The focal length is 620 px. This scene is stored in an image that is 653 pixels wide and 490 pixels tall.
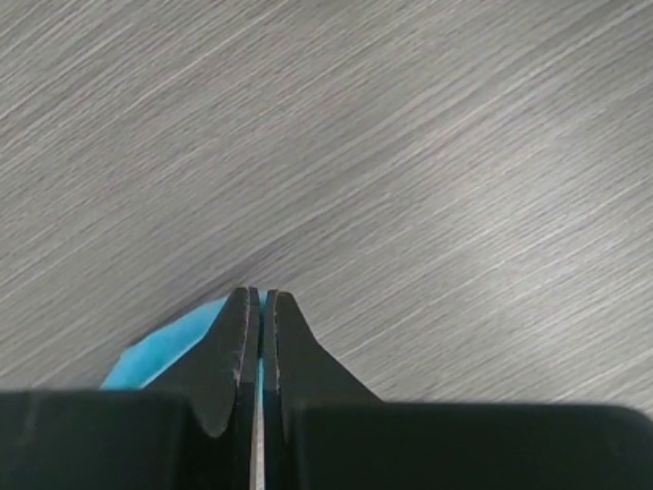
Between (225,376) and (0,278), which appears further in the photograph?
(0,278)

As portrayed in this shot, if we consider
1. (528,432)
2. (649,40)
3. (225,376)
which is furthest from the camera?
(649,40)

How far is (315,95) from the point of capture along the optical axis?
28.5 centimetres

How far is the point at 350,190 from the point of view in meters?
0.289

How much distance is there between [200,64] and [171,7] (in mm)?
30

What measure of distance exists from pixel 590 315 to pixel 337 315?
4.56 inches

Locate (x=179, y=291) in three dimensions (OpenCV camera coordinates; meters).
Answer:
(-0.071, 0.022, 0.294)

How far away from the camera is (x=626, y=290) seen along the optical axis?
0.293 m

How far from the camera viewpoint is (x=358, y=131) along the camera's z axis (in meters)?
0.287

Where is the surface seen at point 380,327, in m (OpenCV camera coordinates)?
(0.025, 0.039, 0.296)

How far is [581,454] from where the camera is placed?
0.035 meters

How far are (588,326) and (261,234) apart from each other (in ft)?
0.514

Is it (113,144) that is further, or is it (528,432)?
(113,144)

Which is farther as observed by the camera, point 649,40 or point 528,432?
point 649,40

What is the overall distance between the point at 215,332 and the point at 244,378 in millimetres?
23

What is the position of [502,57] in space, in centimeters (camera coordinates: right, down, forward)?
(7.8, -8.4, 28.3)

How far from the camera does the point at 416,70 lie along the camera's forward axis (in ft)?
0.930

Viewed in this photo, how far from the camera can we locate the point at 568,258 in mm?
292

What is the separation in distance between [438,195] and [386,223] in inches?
1.06

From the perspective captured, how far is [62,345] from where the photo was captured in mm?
298

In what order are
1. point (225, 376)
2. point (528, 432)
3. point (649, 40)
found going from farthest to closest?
point (649, 40) → point (225, 376) → point (528, 432)

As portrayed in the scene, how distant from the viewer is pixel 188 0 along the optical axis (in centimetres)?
28.1

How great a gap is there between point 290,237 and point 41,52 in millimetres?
149
